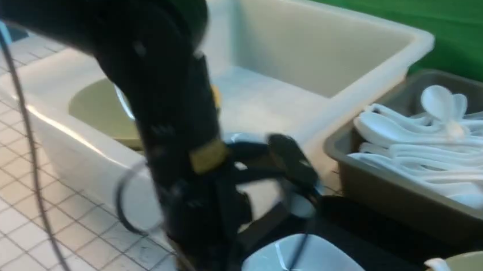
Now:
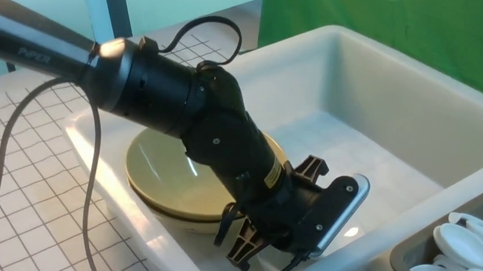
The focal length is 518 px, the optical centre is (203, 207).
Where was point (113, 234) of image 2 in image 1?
[66, 189]
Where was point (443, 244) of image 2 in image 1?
[364, 130]
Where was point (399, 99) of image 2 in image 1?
[301, 36]
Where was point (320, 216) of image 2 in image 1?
moved
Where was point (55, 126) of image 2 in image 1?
out of view
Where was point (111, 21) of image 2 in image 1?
hidden
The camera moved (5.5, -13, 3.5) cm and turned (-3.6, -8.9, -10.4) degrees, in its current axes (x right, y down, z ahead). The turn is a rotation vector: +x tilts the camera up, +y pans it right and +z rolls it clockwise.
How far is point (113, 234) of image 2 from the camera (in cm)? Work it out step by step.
Match in image 1: (66, 189)
Lens distortion: small
Corrected for the turn = (66, 189) rotated by (3.6, 8.9, 10.4) degrees = (157, 141)
Shift in y = 141 - 234 = -93 px
Pixels from centre = 141 - 207 = -66 px
Depth = (focal length * move down - pixels from centre * move ahead) / shift = (518 * (-13) - (-66) * 3.5) / (-93) = (-6734 - (-231)) / (-93) = -6503 / (-93) = 69.9 cm
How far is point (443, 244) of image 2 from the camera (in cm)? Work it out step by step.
Match in image 1: (364, 130)
Lens distortion: small
Corrected for the turn = (364, 130) rotated by (3.6, 8.9, 10.4) degrees = (475, 131)
Shift in y = 131 - 244 = -113 px
Pixels from centre = 131 - 207 = -76 px
Depth = (focal length * move down - pixels from centre * move ahead) / shift = (518 * (-13) - (-76) * 3.5) / (-113) = (-6734 - (-266)) / (-113) = -6468 / (-113) = 57.2 cm
